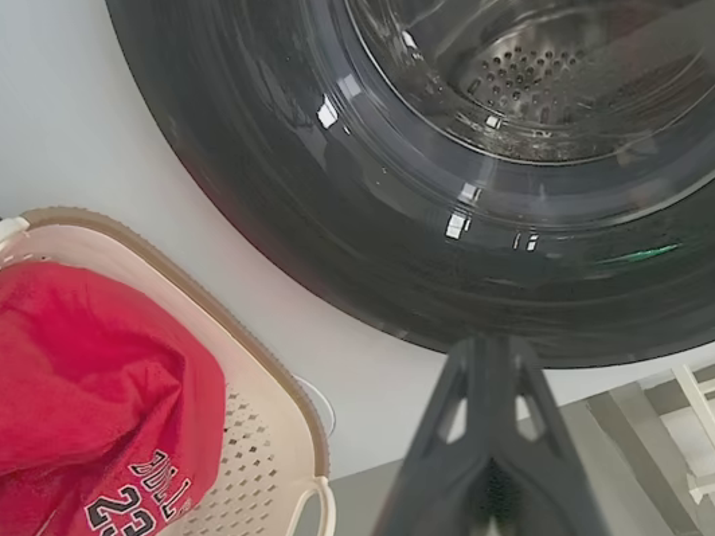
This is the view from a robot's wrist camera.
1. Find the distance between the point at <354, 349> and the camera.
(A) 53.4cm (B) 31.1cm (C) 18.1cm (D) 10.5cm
(A)
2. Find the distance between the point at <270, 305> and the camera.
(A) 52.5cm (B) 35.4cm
(A)
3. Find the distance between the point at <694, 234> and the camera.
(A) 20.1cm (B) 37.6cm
(B)
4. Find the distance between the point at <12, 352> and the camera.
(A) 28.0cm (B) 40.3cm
(B)
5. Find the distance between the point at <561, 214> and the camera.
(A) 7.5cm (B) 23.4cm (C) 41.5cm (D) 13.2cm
(C)
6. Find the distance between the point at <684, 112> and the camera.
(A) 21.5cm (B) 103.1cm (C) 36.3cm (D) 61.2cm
(C)
